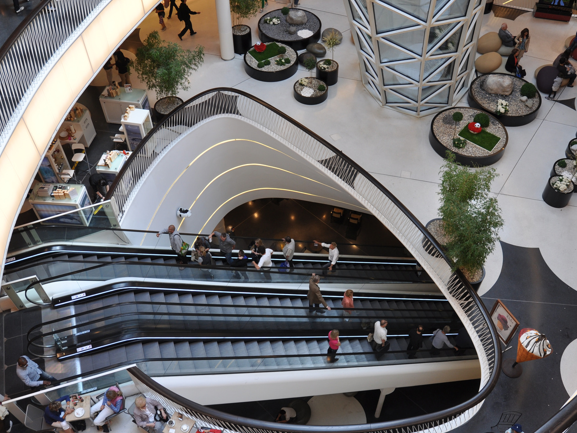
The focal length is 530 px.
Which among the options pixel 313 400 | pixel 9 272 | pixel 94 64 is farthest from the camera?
pixel 313 400

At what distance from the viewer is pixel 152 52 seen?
15073mm

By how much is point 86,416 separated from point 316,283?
204 inches

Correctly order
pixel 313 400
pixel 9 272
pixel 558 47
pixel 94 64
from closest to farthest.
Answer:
pixel 9 272 → pixel 94 64 → pixel 313 400 → pixel 558 47

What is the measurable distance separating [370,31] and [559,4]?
9029mm

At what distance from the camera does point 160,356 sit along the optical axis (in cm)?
1051

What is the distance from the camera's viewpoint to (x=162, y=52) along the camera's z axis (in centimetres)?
1511

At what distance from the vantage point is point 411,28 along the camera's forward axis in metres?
13.5

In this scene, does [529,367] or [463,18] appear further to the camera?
[463,18]

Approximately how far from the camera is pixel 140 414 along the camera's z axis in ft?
29.4

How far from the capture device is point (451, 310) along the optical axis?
14233 millimetres

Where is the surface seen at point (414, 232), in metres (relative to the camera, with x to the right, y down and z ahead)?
(3.03, 0.38, 12.59)

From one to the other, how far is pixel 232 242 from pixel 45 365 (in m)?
4.68

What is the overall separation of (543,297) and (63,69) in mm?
11539

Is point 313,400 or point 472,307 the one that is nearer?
point 472,307

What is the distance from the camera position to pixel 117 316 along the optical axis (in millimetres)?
10264

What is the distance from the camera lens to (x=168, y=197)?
1511 cm

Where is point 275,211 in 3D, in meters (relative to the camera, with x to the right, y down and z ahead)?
(-0.50, -0.18, 20.43)

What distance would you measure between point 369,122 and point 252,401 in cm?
866

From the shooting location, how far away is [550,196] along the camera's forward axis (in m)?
13.5

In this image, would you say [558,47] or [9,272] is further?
[558,47]

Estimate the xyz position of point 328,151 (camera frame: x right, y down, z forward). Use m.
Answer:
(1.09, -1.78, 14.37)

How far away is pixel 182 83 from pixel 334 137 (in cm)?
479
